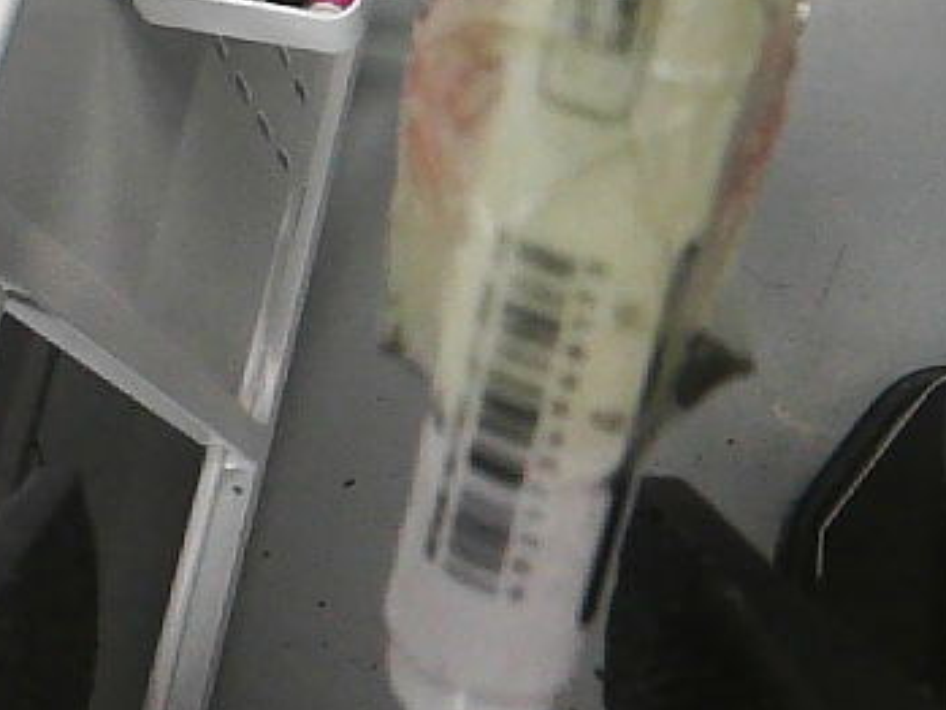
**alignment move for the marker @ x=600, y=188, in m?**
right 0.016 and up 0.042

